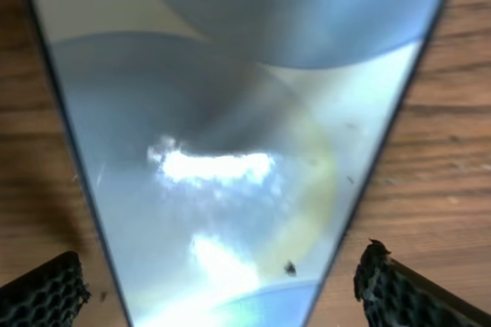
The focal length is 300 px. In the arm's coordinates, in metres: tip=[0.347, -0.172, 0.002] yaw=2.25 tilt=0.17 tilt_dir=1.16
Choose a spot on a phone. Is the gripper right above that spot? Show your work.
Phone: pixel (227, 96)
Going straight down, the gripper lands at: (208, 264)
Error right in the image ≈ 0.004 m
Error up in the image ≈ 0.058 m
Image right, in the arm's axes = (cos(yaw), sin(yaw)) = (cos(2.25), sin(2.25)) = (-0.628, 0.778)
Image up, in the arm's axes = (-sin(yaw), cos(yaw)) = (-0.778, -0.628)
Move = error right × image right + error up × image up = 0.004 × (-0.628, 0.778) + 0.058 × (-0.778, -0.628) = (-0.048, -0.033) m
Target = tip + move = (0.347, -0.172) + (-0.048, -0.033) = (0.299, -0.205) m
Distance to move = √((-0.048)² + (-0.033)²) = 0.058 m
Lined up (within 0.02 m)? 0.058 ≥ 0.02, so no
